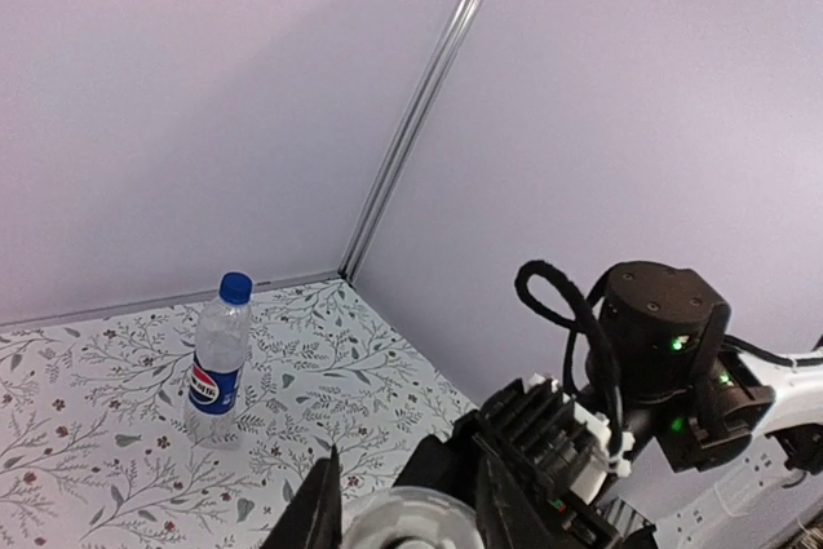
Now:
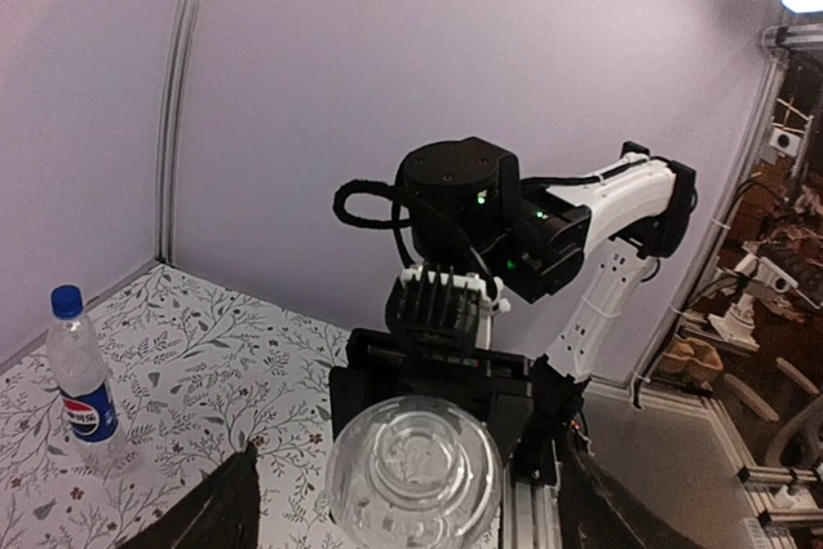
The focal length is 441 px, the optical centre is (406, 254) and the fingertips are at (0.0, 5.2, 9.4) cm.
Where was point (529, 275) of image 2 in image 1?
[686, 443]
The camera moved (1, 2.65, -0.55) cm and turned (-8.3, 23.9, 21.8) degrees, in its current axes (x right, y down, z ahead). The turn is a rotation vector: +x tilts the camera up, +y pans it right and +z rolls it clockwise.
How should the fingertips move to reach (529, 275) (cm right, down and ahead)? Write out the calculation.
Match in image 1: (686, 443)
Lens distortion: too large to triangulate
Estimated depth ≈ 30.1 cm
Right of the camera ≈ 8.6 cm
Down from the camera ≈ 1.5 cm
Offset = (right, down, depth) - fingertips = (8.6, 1.5, 30.1) - (0.0, 5.2, 9.4) = (8.6, -3.7, 20.7) cm
If I closed now, would that point be between the fingertips? no
